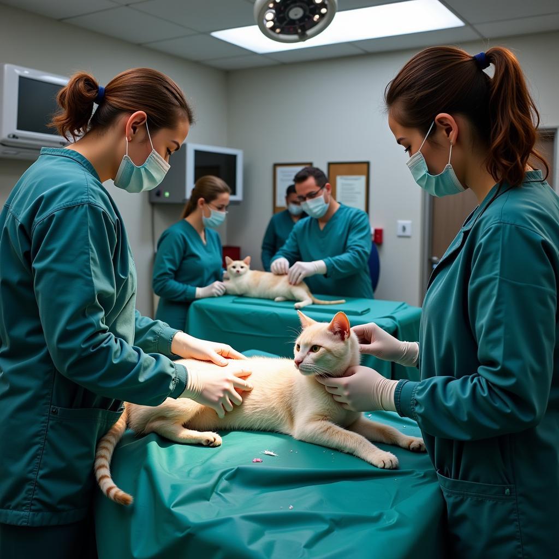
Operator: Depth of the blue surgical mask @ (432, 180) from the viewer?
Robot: 62.1 in
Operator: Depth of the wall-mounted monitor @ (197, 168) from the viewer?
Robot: 171.6 in
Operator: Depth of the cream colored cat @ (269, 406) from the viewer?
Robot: 70.8 in
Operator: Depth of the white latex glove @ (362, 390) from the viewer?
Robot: 64.0 in
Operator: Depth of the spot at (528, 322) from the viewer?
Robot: 52.5 in
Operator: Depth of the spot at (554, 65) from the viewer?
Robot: 148.2 in
